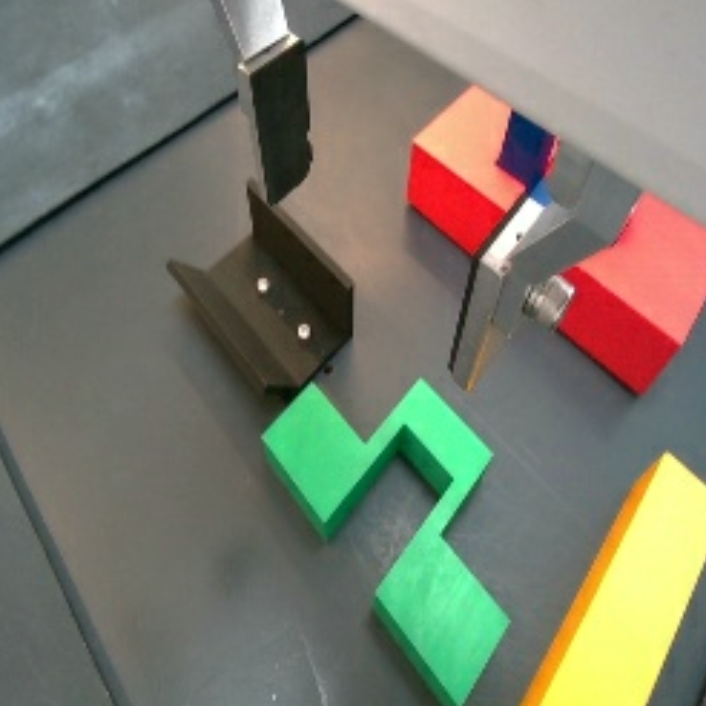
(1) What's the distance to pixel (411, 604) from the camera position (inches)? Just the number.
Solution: 9.7
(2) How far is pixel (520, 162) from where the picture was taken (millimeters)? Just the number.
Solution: 352
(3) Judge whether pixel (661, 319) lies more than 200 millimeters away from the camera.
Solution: yes
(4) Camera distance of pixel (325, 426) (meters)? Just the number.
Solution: 0.292
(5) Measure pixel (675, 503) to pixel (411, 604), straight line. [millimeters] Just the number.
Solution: 165
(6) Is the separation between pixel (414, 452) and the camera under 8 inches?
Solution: no
